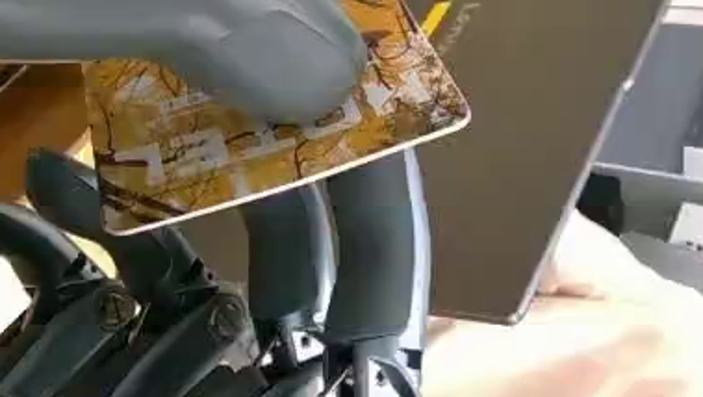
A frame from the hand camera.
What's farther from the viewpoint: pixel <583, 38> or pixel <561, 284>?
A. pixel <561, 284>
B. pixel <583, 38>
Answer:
A
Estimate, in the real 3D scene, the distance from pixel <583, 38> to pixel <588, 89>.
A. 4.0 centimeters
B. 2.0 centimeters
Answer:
A
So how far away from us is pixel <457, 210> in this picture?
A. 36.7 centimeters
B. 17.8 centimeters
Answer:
A
